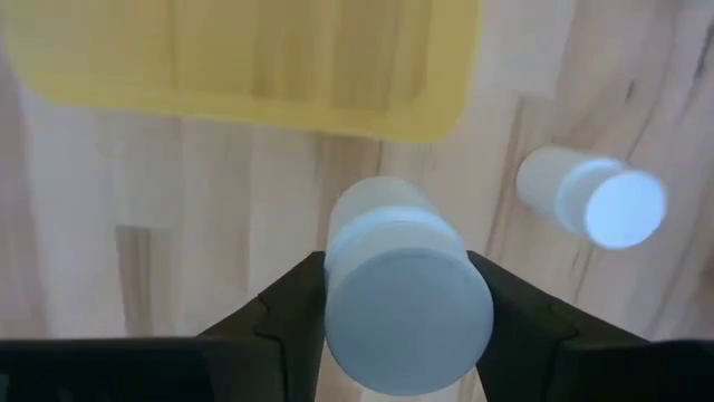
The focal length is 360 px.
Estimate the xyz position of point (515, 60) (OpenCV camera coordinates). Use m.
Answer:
(0.089, -0.082, 0.206)

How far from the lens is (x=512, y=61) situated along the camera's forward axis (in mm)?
206

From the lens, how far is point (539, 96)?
0.695 feet

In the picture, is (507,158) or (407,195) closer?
(407,195)

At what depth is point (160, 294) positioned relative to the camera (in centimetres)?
24.9

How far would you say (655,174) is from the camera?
0.225 metres

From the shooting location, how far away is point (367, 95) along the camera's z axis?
21.1 centimetres

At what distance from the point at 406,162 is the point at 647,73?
147mm

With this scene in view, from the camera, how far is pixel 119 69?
20.7cm

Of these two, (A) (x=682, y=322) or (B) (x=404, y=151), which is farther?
(A) (x=682, y=322)

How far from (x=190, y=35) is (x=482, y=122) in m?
0.175

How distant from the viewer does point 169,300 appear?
25.1 centimetres

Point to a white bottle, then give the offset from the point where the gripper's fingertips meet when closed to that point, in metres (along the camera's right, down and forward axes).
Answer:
[402, 285], offset (-0.001, -0.001, -0.032)

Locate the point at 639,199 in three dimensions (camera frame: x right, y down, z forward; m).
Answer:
(0.122, -0.002, 0.157)

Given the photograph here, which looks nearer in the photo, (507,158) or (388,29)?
(388,29)

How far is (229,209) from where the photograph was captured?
0.760ft

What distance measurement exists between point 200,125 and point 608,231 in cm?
22.2

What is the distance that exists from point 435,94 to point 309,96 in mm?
73
